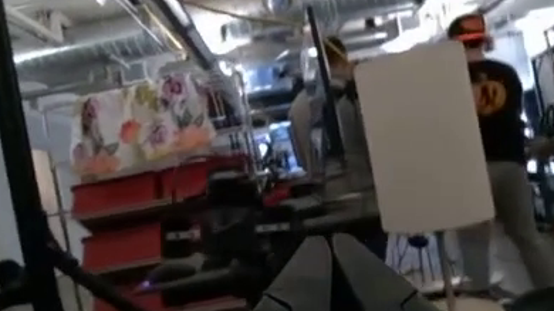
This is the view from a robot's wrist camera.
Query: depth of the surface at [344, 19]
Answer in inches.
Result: 180.6 in.
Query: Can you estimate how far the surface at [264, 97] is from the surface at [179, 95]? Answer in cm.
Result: 188.8 cm.
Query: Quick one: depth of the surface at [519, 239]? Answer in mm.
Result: 2294 mm.
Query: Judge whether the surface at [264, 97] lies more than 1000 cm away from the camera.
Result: No.
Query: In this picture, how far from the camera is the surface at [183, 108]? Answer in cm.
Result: 256.8 cm.
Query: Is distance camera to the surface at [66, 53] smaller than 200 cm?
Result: No.
